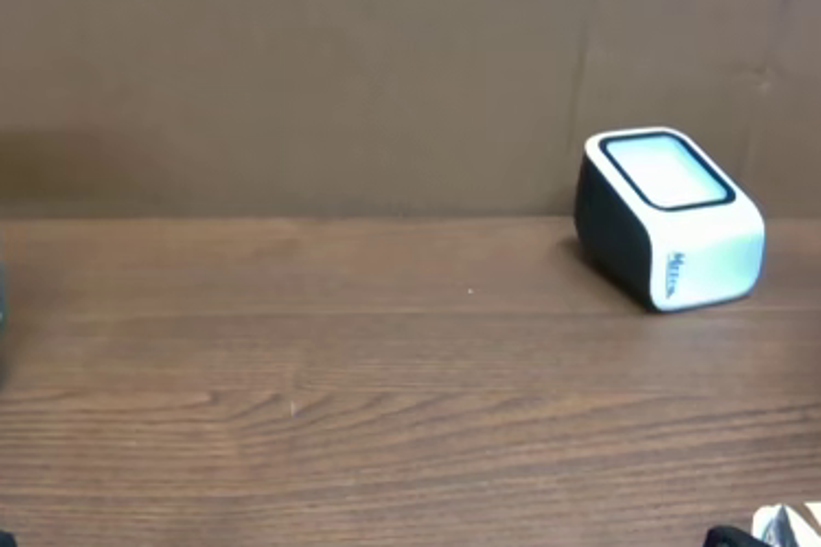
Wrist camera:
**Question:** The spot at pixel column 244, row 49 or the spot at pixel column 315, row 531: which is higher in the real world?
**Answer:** The spot at pixel column 244, row 49

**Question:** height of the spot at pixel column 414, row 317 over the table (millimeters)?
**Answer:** Approximately 0 mm

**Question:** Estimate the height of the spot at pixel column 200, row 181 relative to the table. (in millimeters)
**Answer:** Approximately 26 mm

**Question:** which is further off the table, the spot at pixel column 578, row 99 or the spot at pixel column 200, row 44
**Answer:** The spot at pixel column 200, row 44

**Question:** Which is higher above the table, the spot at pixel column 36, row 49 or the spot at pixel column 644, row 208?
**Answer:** The spot at pixel column 36, row 49

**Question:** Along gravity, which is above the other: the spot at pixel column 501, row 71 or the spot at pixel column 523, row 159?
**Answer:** The spot at pixel column 501, row 71

